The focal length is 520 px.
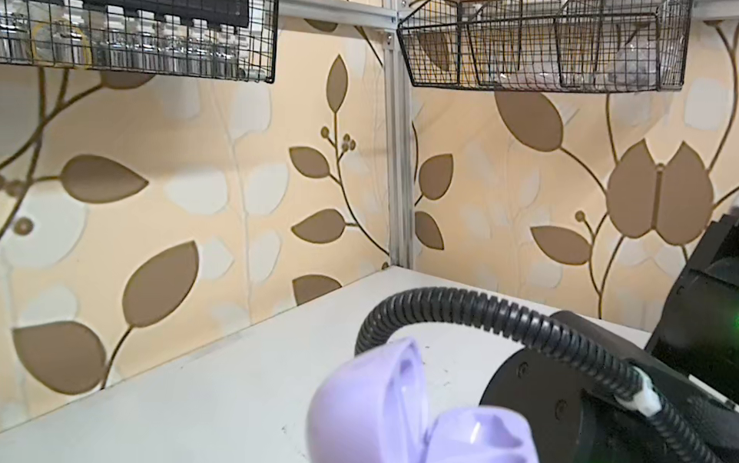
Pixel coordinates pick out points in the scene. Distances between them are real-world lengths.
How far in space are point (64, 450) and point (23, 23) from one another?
35.1cm

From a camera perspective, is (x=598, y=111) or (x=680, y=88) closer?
(x=680, y=88)

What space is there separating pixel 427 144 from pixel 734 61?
1.670 ft

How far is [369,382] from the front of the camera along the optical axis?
0.287ft

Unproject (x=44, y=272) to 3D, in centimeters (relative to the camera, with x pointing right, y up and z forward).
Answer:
(-32.4, -4.2, 62.0)

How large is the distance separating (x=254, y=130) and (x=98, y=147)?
190 mm

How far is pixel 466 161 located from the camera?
88.7 centimetres

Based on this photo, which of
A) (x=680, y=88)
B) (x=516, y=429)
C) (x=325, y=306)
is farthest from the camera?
(x=325, y=306)

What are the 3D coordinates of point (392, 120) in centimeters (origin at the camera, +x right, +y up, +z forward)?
(5.1, 18.6, 94.4)

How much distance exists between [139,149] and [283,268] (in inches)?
9.85

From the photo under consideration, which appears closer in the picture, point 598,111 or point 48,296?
point 48,296

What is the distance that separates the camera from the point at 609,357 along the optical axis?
129mm

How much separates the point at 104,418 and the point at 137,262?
0.171 meters

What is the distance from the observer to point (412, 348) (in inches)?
3.88

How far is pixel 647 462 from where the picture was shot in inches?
6.19

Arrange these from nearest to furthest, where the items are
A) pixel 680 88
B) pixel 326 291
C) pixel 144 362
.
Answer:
pixel 680 88
pixel 144 362
pixel 326 291

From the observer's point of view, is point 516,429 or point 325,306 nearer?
point 516,429

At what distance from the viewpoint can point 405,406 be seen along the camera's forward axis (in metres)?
0.088

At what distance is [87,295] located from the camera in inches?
25.64

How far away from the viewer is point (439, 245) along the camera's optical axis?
96.3 centimetres

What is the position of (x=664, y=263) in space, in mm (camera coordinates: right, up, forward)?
(426, -43, 671)

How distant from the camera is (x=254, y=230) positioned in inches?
30.93

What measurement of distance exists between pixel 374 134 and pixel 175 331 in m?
0.429
